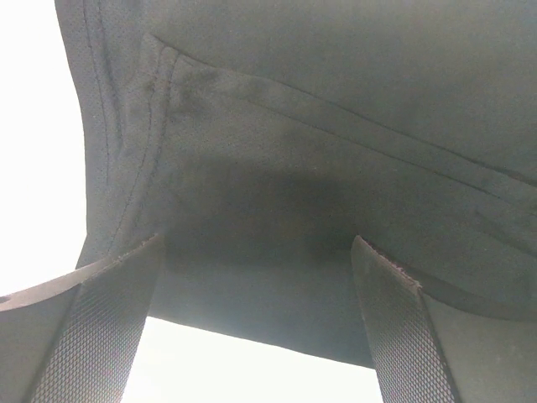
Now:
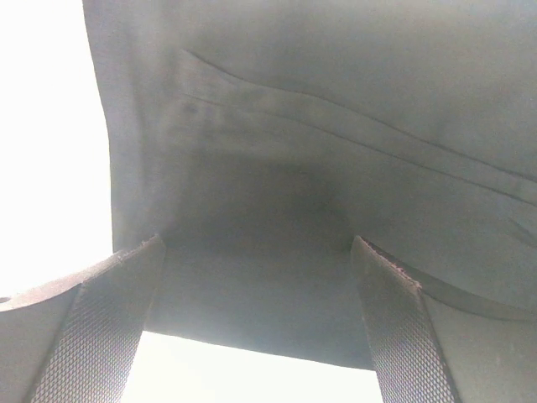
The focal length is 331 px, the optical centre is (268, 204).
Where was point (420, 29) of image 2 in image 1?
[381, 18]
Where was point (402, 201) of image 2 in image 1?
[366, 191]
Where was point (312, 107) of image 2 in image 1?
[273, 94]
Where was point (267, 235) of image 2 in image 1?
[228, 220]
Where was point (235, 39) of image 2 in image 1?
[200, 29]
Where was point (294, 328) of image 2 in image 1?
[256, 317]
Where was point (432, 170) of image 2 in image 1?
[397, 161]
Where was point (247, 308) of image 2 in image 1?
[209, 293]
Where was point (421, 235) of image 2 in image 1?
[387, 228]
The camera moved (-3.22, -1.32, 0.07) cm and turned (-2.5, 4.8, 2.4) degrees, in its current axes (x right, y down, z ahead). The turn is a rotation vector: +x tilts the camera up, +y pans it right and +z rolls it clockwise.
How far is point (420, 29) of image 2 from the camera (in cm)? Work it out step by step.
Same point in image 1: (381, 18)
Lens distortion: small
Corrected for the turn = (381, 18) rotated by (2.5, -4.8, -2.4) degrees = (345, -1)
Parallax in x = 345 − 420 = -75 px
Pixels from centre = 345 − 268 = 77 px
Depth = (focal length × move right − pixels from centre × move ahead) ÷ parallax = (331 × (-3.22) − 77 × 0.07) ÷ (-75) = (-1065.82 − 5.39) ÷ (-75) = -1071.21 ÷ (-75) = 14.3 cm
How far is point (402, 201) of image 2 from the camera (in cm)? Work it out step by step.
Same point in image 1: (366, 191)
Lens distortion: small
Corrected for the turn = (366, 191) rotated by (2.5, -4.8, -2.4) degrees = (336, 173)
Parallax in x = 336 − 402 = -66 px
Pixels from centre = 336 − 268 = 68 px
Depth = (focal length × move right − pixels from centre × move ahead) ÷ parallax = (331 × (-3.22) − 68 × 0.07) ÷ (-66) = (-1065.82 − 4.76) ÷ (-66) = -1070.58 ÷ (-66) = 16.2 cm
